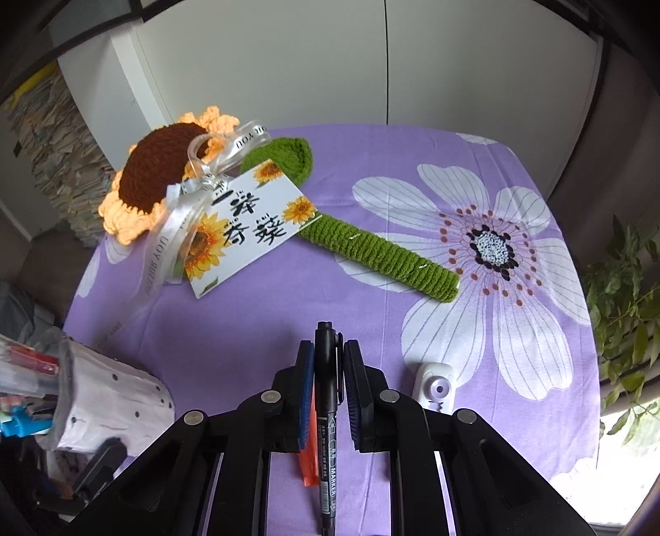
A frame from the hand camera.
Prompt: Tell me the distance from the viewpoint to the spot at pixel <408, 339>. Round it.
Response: About 0.16 meters.

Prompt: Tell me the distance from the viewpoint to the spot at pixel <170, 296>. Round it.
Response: About 0.19 meters.

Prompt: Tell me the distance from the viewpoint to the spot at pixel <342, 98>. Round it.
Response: About 0.43 meters.

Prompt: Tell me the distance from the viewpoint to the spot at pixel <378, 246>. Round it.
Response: About 0.17 meters.

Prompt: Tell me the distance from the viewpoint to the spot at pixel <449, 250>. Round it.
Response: About 0.19 meters.

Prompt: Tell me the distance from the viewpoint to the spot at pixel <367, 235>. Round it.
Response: About 0.17 meters.

